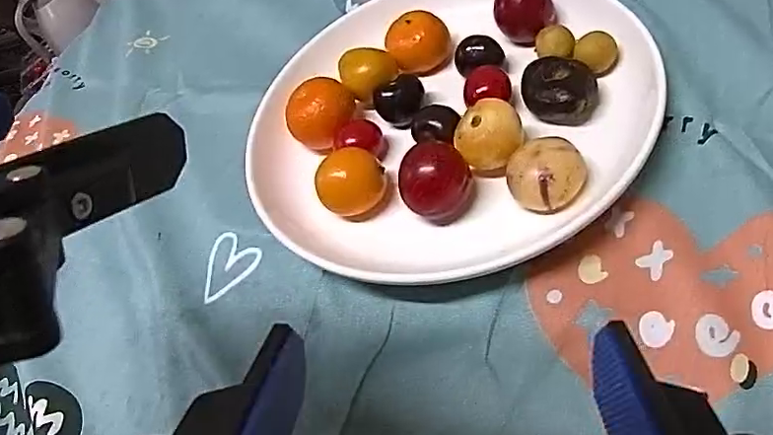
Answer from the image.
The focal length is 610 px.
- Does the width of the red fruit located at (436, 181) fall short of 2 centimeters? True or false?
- false
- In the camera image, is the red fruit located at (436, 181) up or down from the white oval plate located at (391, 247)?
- up
